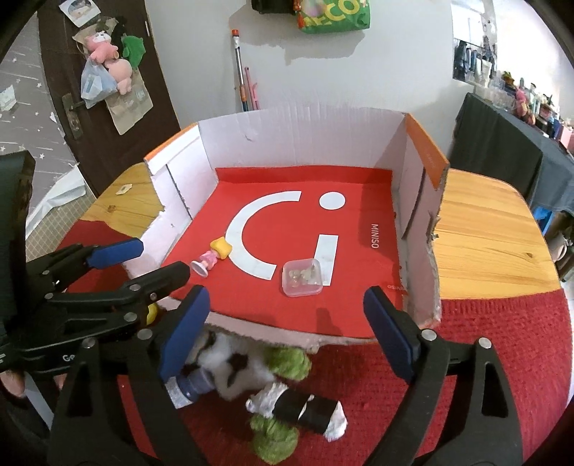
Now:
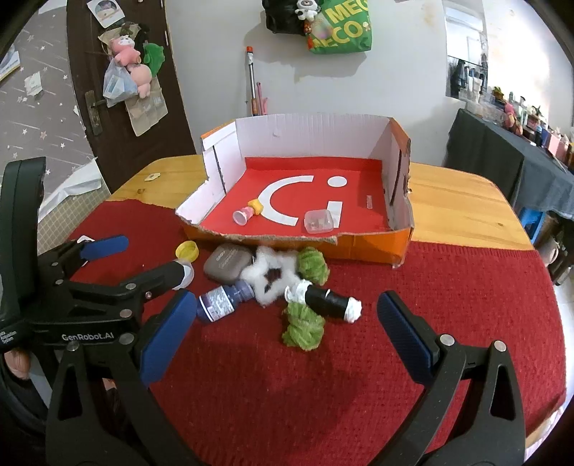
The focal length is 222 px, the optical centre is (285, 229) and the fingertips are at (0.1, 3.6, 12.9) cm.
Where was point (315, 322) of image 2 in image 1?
[285, 440]
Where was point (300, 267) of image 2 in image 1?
[269, 366]
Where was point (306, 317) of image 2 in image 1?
[273, 435]
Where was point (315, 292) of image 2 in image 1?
[287, 406]
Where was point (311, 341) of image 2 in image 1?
[279, 457]
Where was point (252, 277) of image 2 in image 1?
[212, 365]
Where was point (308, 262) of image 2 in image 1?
[280, 364]
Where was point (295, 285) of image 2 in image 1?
[260, 395]
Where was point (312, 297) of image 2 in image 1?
[283, 412]
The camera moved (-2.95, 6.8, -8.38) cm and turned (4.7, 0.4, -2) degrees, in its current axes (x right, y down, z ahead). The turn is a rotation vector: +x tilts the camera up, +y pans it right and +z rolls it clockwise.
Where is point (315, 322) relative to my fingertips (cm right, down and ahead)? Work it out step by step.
Same point in image 1: (285, 440)
Lens distortion: too large to triangulate
Estimated depth ~ 16.6 cm
Right of the camera ~ 2.4 cm
Down from the camera ~ 7.5 cm
Offset = (right, down, depth) - fingertips = (2.4, 7.5, 16.6) - (0.1, 3.6, 12.9) = (2.3, 3.9, 3.7) cm
Would closing now pinch that exact spot? no
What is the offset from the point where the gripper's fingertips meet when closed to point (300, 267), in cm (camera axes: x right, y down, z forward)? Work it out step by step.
Same point in image 1: (269, 366)
Lens distortion: too large to triangulate
Estimated depth ~ 20.6 cm
Right of the camera = (x - centre x) * depth / focal length = (300 - 285) * 20.6 / 222 = 1.4 cm
Down from the camera = (y - centre y) * depth / focal length = (267 - 229) * 20.6 / 222 = 3.5 cm
Offset = (right, down, depth) - fingertips = (1.4, 3.5, 20.6) - (0.1, 3.6, 12.9) = (1.3, -0.1, 7.7) cm
Would closing now pinch that exact spot? no
